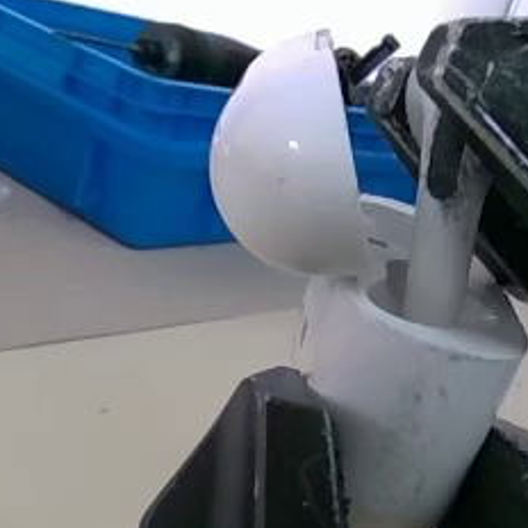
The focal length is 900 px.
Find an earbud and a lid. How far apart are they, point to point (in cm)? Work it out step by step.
Earbud: at (440, 237), depth ≈ 7.6 cm
Lid: at (292, 149), depth ≈ 7.2 cm
Difference in the image plane ≈ 1.4 cm
Depth difference = 7.6 - 7.2 = 0.4 cm
Total distance = √(difference in the image plane² + depth difference²) = √(1.4² + 0.4²) = 1.5 cm
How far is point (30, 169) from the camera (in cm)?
48.0
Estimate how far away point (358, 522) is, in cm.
8.5
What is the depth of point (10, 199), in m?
0.466
